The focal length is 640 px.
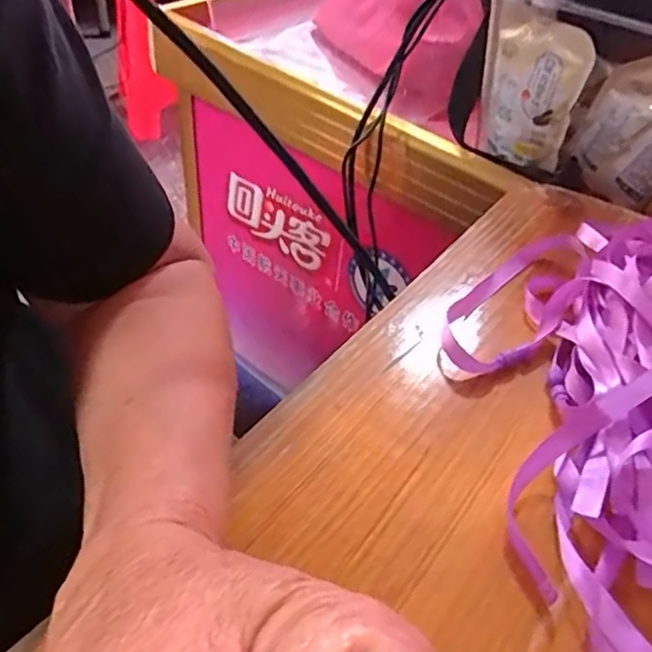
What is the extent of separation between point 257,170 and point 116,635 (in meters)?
0.661

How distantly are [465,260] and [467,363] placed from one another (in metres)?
0.101

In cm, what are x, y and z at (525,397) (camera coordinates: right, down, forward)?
(9.5, 3.4, 30.0)

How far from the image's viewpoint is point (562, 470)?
256mm

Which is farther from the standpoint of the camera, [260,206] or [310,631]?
[260,206]

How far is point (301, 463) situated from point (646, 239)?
0.756 ft

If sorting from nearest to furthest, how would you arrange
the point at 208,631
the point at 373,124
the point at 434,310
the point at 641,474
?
the point at 208,631 → the point at 641,474 → the point at 434,310 → the point at 373,124

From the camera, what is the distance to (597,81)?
483 mm

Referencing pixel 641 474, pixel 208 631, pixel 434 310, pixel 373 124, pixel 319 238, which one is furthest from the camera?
pixel 319 238

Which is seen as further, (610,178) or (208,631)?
(610,178)

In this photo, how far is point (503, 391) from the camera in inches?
11.84

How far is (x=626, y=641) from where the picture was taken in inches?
8.09

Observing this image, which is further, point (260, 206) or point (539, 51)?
point (260, 206)

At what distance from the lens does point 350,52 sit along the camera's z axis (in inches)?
27.51

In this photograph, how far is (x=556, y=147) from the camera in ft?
1.691

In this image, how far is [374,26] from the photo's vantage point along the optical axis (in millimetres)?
690

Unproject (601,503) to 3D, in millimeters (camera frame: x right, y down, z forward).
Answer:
(103, 67, 235)

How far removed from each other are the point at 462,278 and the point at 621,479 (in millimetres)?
155

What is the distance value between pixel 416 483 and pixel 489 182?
0.320m

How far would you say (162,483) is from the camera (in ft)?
0.582

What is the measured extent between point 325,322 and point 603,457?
1.721 ft

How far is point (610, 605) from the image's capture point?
0.211 metres

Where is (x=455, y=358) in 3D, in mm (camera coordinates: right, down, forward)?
(63, 16, 308)
